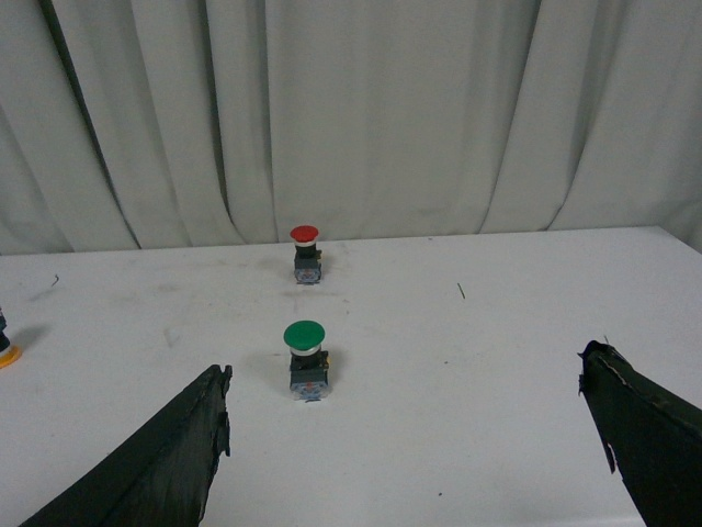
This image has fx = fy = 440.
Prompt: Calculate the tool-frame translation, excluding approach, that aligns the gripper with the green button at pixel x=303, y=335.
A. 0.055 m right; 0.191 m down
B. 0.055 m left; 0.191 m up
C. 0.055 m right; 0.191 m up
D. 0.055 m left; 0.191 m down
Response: D

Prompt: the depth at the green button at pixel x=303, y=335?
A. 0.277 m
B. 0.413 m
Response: B

